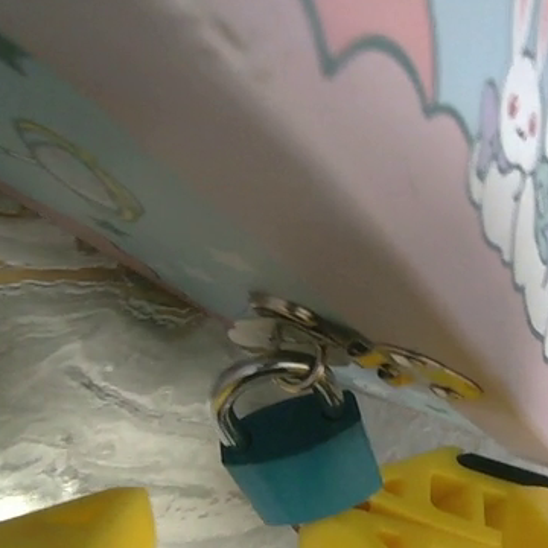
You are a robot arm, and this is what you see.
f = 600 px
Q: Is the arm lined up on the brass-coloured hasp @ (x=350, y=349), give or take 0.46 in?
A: no
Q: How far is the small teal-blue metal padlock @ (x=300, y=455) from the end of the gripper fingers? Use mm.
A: Roughly 13 mm.
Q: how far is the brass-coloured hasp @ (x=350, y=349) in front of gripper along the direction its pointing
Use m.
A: Still 0.01 m.
